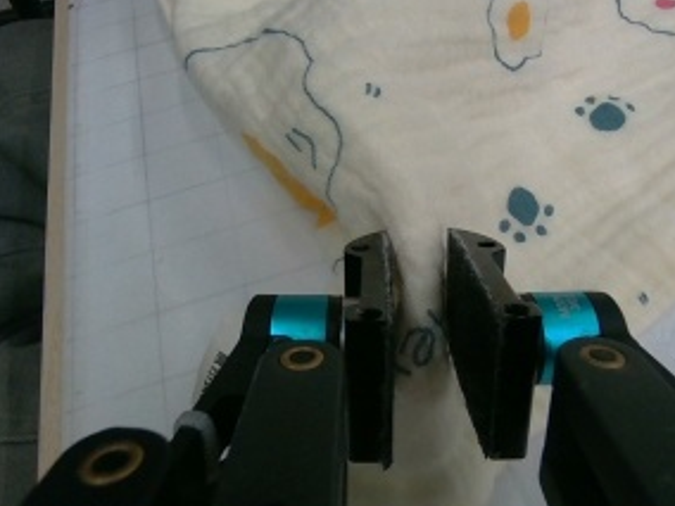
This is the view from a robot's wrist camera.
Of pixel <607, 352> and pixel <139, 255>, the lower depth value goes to pixel <607, 352>.
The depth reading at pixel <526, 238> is 12 centimetres.
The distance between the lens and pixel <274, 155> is 15 centimetres.
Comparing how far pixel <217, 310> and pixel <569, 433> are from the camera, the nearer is pixel <569, 433>.
